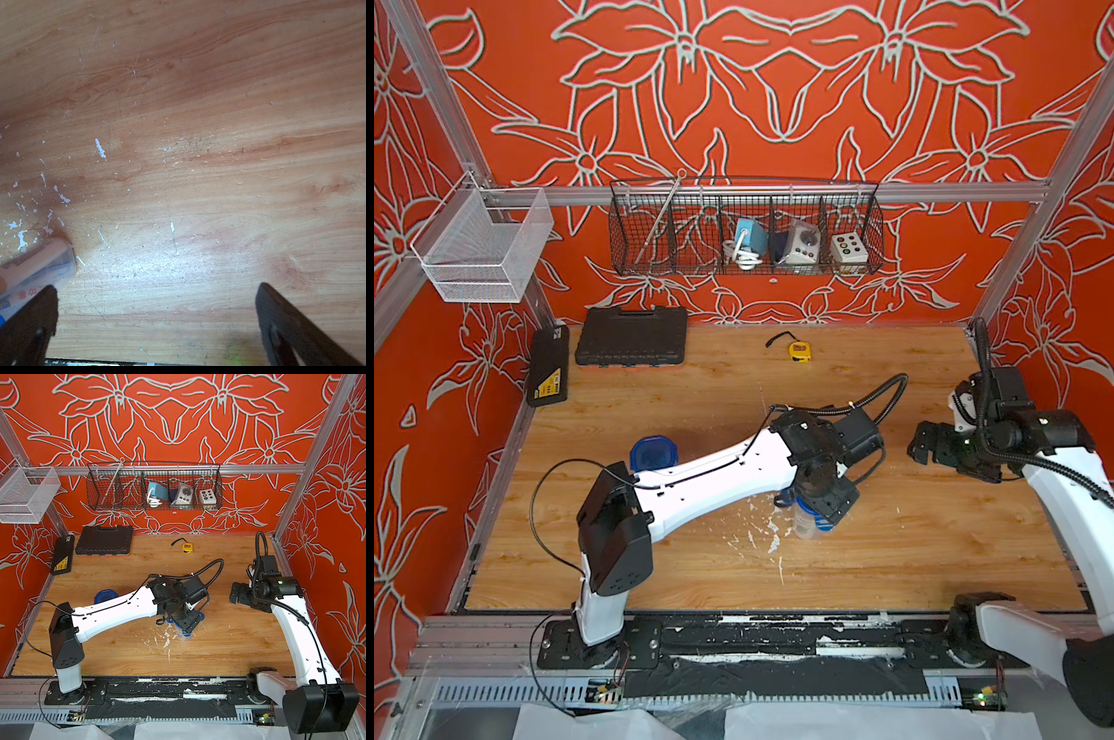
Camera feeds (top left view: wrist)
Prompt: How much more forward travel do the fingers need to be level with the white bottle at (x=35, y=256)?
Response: Around 12.2 centimetres forward.

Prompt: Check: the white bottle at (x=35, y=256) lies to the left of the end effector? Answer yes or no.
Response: Yes

